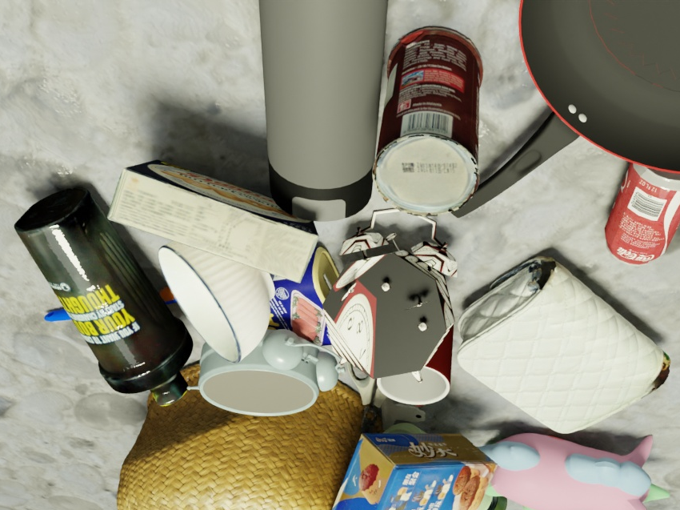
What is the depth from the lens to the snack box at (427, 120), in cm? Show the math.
Edge pixels: (432, 26), (424, 215)
True size parallel to the image plane: about 13.0 cm
Size in the image = sqrt((432 - 424)^2 + (215 - 26)^2) = 189 px
Focal length: about 730 px
Depth = focal length * true size / size in the image = 730 * 13.0 / 189 = 50.2 cm
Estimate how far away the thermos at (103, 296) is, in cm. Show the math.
Edge pixels: (38, 202), (178, 399)
True size parallel to the image plane: about 23.6 cm
Size in the image = sqrt((178 - 38)^2 + (399 - 202)^2) = 242 px
Depth = focal length * true size / size in the image = 730 * 23.6 / 242 = 71.2 cm
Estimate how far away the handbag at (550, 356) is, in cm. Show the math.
Edge pixels: (492, 283), (635, 403)
True size parallel to the image plane: about 18.5 cm
Size in the image = sqrt((635 - 492)^2 + (403 - 283)^2) = 187 px
Depth = focal length * true size / size in the image = 730 * 18.5 / 187 = 72.2 cm
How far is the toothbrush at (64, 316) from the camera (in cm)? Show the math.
Edge pixels: (43, 316), (173, 295)
True size parallel to the image plane: about 14.3 cm
Size in the image = sqrt((173 - 43)^2 + (316 - 295)^2) = 132 px
Depth = focal length * true size / size in the image = 730 * 14.3 / 132 = 79.1 cm
